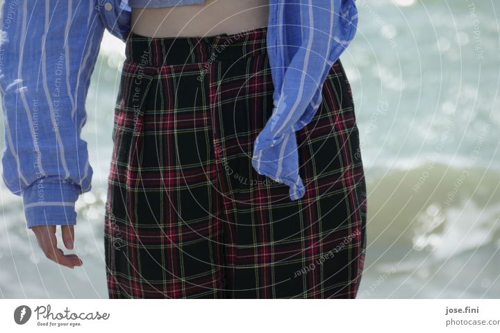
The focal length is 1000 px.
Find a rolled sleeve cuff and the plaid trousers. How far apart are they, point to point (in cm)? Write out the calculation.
Rolled sleeve cuff: at (51, 203), depth ~ 173.7 cm
Plaid trousers: at (217, 181), depth ~ 170.9 cm
Gap across the image ~ 29.4 cm
Depth gap = 173.7 - 170.9 = 2.8 cm
Distance = sqrt(gap across the image**2 + depth gap**2) = sqrt(29.4**2 + 2.8**2) = 29.5 cm
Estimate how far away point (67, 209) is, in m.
1.75
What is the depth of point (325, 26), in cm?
171.5
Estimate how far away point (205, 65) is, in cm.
169.3
